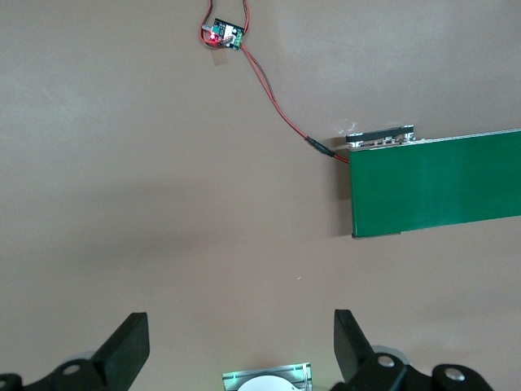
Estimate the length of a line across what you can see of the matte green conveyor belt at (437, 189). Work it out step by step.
Real size ≈ 14.7 cm
Edges: (431, 140), (442, 225)
Size in pixels = √((442 − 431)² + (225 − 140)²) = 86 px
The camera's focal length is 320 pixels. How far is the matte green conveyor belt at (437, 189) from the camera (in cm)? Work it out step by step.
Depth = focal length × real size ÷ size in pixels = 320 × 14.7 ÷ 86 = 54.7 cm
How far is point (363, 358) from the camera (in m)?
0.113
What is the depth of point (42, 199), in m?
0.570
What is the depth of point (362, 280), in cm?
64.4
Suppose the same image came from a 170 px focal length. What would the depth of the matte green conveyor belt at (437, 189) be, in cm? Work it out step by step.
Depth = focal length × real size ÷ size in pixels = 170 × 14.7 ÷ 86 = 29.1 cm
